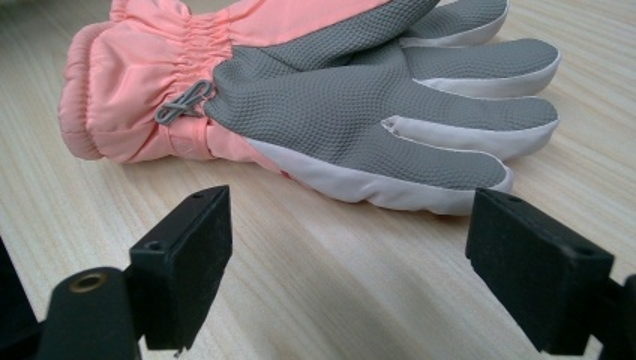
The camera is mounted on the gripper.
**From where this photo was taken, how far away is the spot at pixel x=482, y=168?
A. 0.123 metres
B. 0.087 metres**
A

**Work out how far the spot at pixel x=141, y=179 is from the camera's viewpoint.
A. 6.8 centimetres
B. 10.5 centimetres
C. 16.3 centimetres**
C

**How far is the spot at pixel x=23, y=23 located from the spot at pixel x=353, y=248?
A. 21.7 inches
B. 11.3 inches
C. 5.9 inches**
B

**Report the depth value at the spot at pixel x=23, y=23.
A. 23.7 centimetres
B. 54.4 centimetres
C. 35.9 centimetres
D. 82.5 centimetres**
A

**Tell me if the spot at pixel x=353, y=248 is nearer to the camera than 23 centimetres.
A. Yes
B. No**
A

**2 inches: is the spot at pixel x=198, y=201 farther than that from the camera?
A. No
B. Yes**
B

